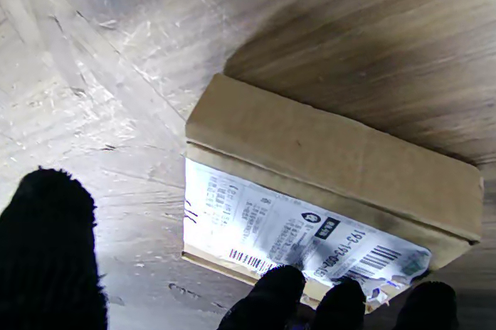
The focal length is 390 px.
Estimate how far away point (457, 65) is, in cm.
11.7
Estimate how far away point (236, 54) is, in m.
0.136
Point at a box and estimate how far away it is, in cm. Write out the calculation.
Pixel: (323, 197)
Opposite edges: (186, 160), (456, 257)
Size in pixels = sqrt((456 - 186)^2 + (257 - 160)^2) = 287 px
True size: about 8.9 cm
Depth = focal length * true size / size in pixels = 390 * 8.9 / 287 = 12.1 cm
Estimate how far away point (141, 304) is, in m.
0.464
